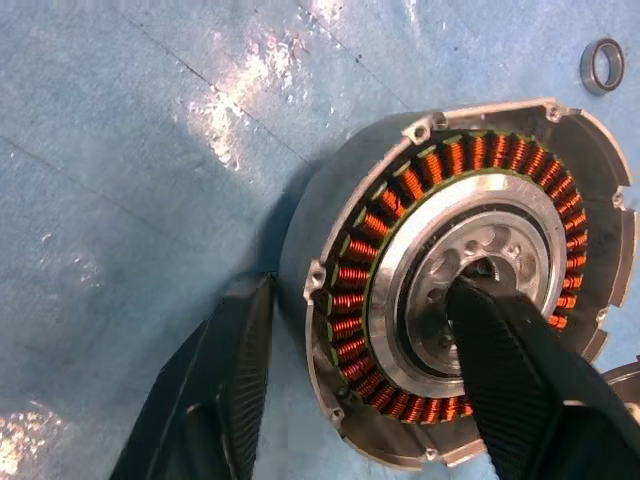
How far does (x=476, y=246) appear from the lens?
9.7cm

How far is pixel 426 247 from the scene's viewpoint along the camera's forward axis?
3.63 inches

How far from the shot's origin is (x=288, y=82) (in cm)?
10.4

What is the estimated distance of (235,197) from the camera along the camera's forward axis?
10.2 centimetres

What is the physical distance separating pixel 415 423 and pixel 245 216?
7.5cm

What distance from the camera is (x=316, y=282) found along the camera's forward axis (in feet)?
0.283

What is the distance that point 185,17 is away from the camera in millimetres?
91

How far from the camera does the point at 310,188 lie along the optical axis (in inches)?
4.07

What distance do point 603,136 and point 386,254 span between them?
7.1cm

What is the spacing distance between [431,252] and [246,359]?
4.9cm

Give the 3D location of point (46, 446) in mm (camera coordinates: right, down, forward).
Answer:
(-64, 49, 93)

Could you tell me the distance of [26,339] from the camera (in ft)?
0.286

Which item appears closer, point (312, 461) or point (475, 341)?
point (475, 341)

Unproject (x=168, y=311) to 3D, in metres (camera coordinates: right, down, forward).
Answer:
(-0.036, 0.018, 0.098)

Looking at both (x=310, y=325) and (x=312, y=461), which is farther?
(x=312, y=461)

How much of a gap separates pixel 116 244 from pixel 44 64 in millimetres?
41

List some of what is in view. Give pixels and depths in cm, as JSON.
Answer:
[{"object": "motor housing", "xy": [345, 210], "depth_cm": 8.3}]
